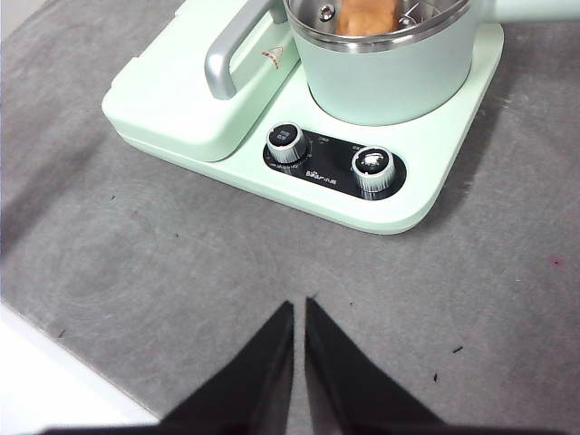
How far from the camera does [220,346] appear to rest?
356 millimetres

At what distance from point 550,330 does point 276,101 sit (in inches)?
12.13

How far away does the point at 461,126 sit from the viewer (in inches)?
13.63

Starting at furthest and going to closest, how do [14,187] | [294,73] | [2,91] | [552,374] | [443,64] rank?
[2,91], [14,187], [294,73], [443,64], [552,374]

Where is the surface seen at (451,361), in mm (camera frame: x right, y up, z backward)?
(115, -109, -307)

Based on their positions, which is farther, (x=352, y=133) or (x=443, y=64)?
(x=352, y=133)

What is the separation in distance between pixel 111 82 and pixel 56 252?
27.9cm

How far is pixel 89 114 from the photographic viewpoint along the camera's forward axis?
1.884ft

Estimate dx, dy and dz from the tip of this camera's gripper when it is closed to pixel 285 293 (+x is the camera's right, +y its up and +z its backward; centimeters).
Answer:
(-1.2, -4.0, -24.4)

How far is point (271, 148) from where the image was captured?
36.1cm

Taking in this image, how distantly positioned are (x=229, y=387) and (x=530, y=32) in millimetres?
522

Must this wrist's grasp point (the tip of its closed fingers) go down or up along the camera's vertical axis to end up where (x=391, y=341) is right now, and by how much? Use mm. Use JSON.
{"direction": "down", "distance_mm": 69}

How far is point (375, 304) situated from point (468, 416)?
0.10 meters

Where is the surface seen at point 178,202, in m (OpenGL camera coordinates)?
(-0.131, 0.015, -0.452)

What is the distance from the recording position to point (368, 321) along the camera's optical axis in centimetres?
33.6

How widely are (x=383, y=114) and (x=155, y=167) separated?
281 millimetres

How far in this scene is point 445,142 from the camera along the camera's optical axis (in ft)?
1.12

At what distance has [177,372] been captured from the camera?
0.35m

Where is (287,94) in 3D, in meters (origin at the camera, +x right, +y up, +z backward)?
(-0.010, 0.123, -0.413)

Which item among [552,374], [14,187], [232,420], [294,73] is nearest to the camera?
[232,420]

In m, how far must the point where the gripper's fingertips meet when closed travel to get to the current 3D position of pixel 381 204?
0.22

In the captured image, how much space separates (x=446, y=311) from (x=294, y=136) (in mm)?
193

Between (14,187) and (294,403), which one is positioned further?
(14,187)

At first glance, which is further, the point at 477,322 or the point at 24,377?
the point at 24,377

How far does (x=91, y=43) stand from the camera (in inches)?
26.50

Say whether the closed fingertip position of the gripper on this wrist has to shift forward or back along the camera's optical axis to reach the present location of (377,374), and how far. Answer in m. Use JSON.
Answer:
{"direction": "back", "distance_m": 0.042}

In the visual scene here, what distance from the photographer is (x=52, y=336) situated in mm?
402
